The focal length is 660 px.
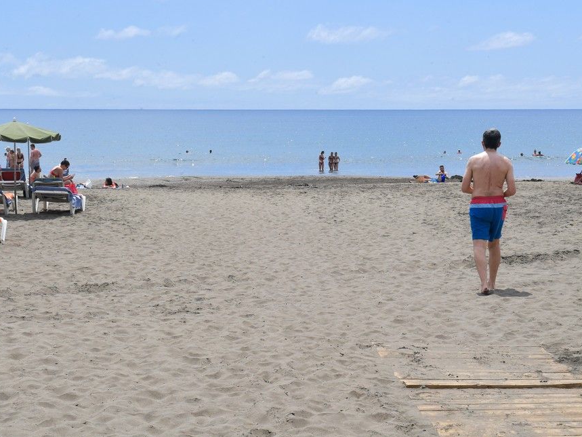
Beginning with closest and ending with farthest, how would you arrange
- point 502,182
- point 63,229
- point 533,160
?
1. point 502,182
2. point 63,229
3. point 533,160

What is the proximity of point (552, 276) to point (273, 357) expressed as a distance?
4239mm

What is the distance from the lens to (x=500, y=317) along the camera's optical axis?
647 cm

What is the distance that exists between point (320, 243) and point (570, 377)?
19.6 feet

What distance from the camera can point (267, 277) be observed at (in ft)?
27.2

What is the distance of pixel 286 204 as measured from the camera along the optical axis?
594 inches

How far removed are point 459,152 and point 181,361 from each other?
54906mm

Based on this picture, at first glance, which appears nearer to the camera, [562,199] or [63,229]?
[63,229]

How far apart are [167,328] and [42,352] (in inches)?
46.1

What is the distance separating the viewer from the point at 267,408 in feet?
14.3

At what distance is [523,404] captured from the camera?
4.41 m

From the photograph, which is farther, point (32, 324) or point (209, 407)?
point (32, 324)

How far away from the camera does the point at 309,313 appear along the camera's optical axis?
6.71m

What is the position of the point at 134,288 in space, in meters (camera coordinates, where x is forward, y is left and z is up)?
(7.61, 1.81, -0.80)

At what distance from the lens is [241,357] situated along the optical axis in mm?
5337

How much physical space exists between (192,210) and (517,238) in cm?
673

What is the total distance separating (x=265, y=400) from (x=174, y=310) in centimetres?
248

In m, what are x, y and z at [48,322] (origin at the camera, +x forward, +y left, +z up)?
(6.14, 2.27, -0.97)

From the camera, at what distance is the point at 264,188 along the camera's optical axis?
2159cm

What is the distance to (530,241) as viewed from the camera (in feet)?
33.9

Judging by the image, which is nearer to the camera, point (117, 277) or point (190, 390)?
point (190, 390)

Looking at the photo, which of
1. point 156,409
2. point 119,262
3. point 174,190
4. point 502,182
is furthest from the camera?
point 174,190

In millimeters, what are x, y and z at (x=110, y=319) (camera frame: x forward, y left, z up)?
(6337, 1739, -971)
